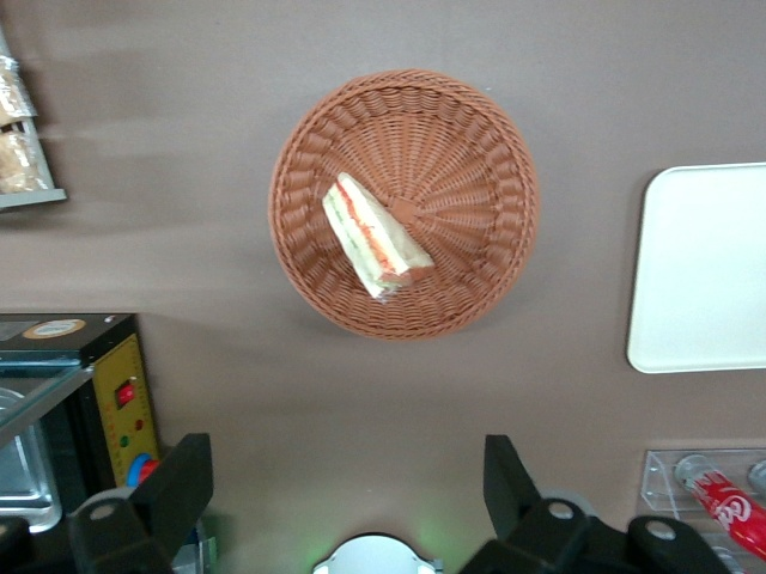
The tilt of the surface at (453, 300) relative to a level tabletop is 50°.
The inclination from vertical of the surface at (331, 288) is 35°.
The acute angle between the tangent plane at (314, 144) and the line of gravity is 31°.
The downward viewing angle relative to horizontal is 73°.
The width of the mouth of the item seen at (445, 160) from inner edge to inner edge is 0.27m.
